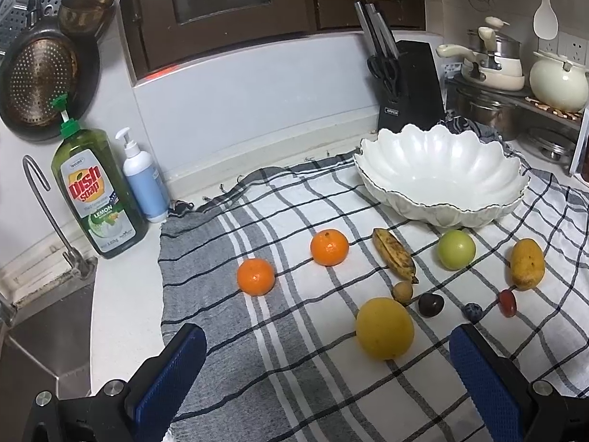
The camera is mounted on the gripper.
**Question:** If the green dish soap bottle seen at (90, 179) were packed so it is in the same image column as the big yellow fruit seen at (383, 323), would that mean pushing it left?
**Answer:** no

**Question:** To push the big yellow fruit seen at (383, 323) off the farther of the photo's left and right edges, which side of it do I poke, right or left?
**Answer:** right

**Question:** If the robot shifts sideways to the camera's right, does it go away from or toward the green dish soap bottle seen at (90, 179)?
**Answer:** away from

